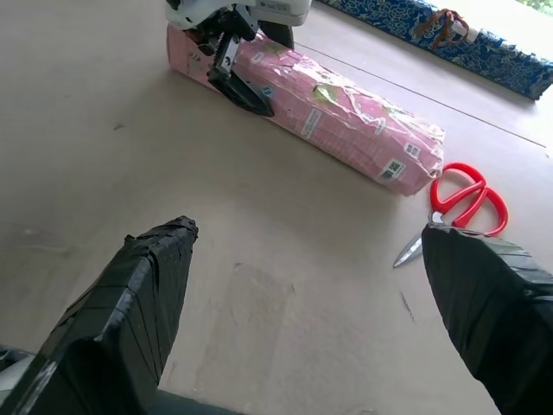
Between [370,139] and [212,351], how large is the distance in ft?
0.686

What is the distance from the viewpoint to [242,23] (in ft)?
0.890

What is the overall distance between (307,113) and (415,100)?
9.20 inches

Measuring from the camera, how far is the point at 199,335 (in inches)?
8.81

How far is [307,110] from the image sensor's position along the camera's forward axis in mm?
303

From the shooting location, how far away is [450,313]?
8.4 cm

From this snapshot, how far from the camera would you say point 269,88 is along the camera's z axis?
0.307m

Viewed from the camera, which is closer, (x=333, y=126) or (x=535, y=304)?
(x=535, y=304)

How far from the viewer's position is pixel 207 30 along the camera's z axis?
0.271 metres

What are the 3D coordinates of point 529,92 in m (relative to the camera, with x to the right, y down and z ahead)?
(0.389, -0.172, 0.509)

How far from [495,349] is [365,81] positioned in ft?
1.431

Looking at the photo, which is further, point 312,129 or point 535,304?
point 312,129

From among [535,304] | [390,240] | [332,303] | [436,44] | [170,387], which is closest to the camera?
[535,304]

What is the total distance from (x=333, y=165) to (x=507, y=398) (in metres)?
0.286

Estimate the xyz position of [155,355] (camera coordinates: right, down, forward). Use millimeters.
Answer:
(-25, 32, 72)

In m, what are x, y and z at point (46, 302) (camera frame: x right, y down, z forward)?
(-0.142, 0.060, 0.212)

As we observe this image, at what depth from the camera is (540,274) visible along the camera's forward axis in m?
0.065

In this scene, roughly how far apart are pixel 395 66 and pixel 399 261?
32.8cm

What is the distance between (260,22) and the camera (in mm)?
313

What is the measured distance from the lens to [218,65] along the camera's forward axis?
27.6 centimetres

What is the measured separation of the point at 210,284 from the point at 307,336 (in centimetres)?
7.7

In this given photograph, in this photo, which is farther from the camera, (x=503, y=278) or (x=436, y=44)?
(x=436, y=44)

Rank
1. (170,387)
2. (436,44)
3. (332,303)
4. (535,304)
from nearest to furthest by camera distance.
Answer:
(535,304)
(170,387)
(332,303)
(436,44)
